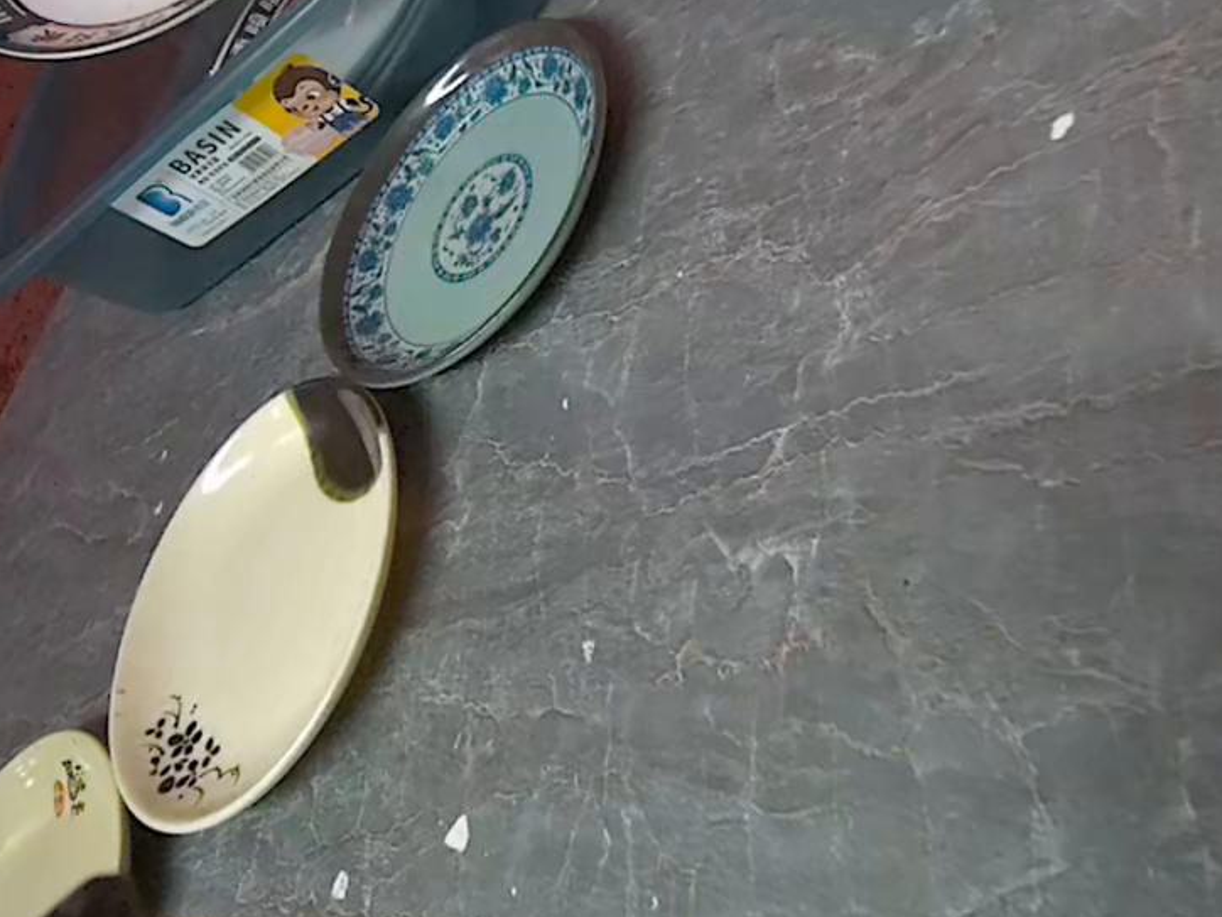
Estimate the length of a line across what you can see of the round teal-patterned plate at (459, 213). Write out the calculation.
Real size ≈ 15.1 cm
Edge pixels: (367, 385), (567, 23)
Apparent size = √((567 − 367)² + (385 − 23)²) = 414 px
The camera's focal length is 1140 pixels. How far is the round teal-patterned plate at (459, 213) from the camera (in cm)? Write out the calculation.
Distance = focal length × real size ÷ apparent size = 1140 × 15.1 ÷ 414 = 41.6 cm
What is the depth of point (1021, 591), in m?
0.245
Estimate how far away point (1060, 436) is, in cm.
25.5
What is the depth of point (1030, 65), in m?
0.311
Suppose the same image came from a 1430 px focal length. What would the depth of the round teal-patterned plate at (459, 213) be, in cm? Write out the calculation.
Distance = focal length × real size ÷ apparent size = 1430 × 15.1 ÷ 414 = 52.2 cm
